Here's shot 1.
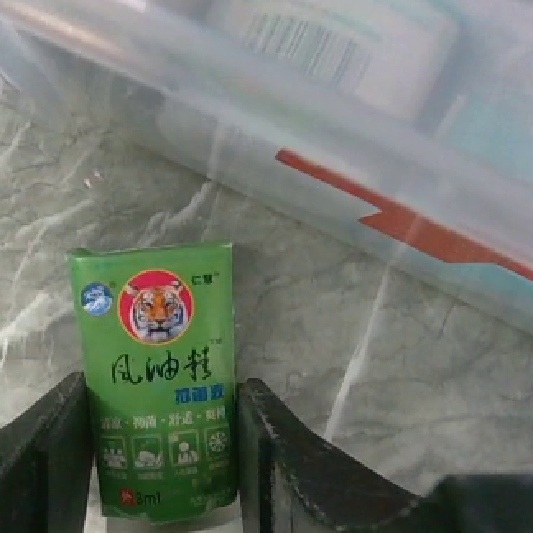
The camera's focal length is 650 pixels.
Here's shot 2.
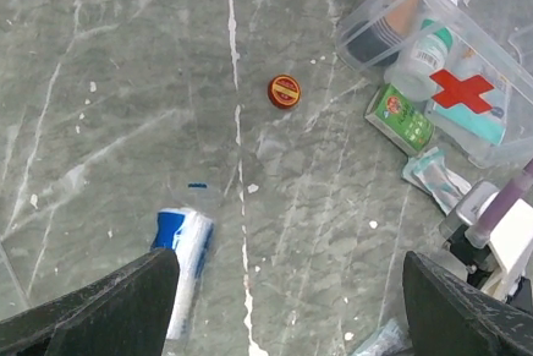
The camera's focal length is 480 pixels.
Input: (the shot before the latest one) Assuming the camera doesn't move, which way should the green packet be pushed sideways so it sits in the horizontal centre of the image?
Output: right
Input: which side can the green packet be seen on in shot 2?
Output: right
